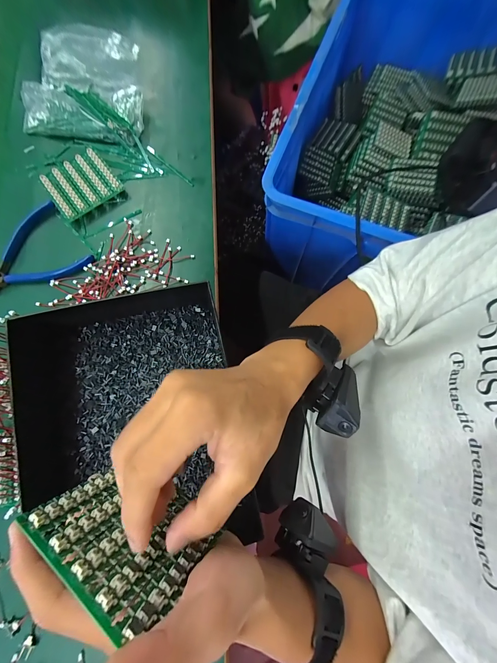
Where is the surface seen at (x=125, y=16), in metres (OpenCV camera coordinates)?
(-0.219, -0.560, 0.466)

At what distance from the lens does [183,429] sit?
12.7 centimetres

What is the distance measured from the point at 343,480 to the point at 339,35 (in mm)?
810

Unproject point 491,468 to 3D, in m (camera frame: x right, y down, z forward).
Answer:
(0.165, 0.093, 0.178)

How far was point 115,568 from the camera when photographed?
0.431ft

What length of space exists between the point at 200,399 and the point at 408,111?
82.7cm

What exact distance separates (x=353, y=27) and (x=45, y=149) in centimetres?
72.8

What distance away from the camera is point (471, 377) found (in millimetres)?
193

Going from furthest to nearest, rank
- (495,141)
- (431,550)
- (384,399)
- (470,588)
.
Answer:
(495,141) → (384,399) → (431,550) → (470,588)

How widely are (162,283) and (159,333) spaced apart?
0.082 metres

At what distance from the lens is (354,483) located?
315 millimetres

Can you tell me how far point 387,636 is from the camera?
0.710 feet

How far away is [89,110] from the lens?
0.366m

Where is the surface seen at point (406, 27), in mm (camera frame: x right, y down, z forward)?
(380, -729, 630)

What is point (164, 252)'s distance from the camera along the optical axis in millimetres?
349

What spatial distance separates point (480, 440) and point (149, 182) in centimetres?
46.0

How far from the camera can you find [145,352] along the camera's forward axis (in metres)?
0.285

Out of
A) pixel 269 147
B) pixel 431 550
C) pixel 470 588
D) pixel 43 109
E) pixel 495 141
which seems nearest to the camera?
pixel 470 588

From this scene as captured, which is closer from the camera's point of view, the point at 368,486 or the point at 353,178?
the point at 368,486

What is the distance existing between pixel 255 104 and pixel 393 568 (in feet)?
3.978

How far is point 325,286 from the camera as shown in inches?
26.09

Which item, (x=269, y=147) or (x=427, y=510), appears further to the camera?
(x=269, y=147)
